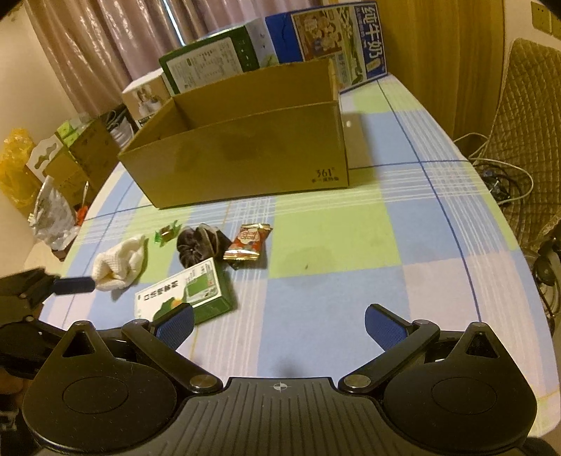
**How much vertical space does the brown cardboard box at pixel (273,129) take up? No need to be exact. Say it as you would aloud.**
thirteen centimetres

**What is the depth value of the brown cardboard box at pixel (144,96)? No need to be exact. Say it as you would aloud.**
fifty-one centimetres

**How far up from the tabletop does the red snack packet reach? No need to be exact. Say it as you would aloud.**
two centimetres

